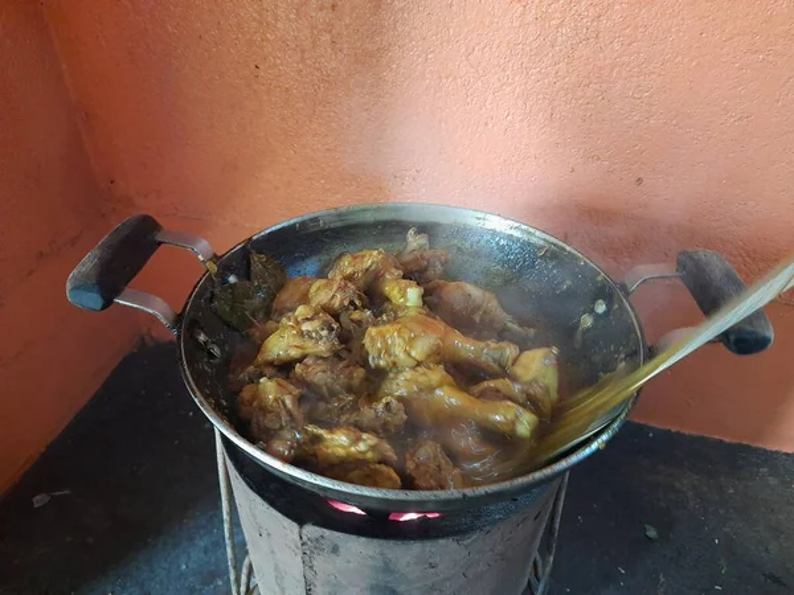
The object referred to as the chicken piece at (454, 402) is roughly 11.4 centimeters long.
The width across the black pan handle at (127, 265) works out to 10.8 centimeters.
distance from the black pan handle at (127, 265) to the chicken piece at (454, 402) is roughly 26.8 centimeters
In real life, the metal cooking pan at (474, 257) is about 55.1 centimeters long.
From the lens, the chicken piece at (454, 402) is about 64.3 centimeters away.
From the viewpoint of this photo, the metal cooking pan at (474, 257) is 76.9 centimeters away.
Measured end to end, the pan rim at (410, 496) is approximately 28.4 centimeters.
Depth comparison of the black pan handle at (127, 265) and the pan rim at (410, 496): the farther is the black pan handle.
